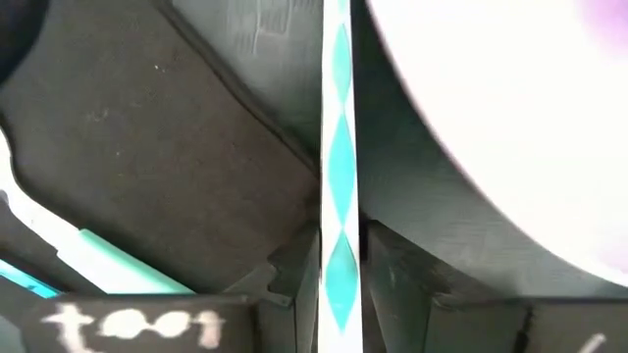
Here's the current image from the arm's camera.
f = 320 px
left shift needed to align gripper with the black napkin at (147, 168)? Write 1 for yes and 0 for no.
1
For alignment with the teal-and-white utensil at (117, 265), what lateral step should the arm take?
left: 0.079 m
